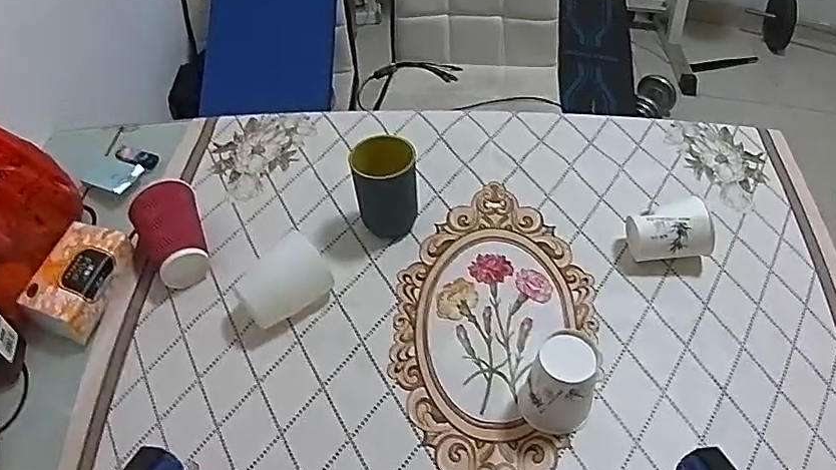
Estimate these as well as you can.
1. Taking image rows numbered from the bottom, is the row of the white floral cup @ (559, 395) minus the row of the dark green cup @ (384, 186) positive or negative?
negative
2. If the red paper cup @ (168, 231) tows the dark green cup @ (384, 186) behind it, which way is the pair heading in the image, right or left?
left
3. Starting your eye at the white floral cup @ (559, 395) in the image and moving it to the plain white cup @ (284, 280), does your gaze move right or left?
left
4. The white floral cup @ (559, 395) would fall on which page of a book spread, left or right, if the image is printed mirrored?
left
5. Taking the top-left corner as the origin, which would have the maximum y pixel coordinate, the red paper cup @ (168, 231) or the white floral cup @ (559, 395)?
the white floral cup
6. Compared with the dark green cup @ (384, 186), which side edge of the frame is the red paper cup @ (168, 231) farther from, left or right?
right
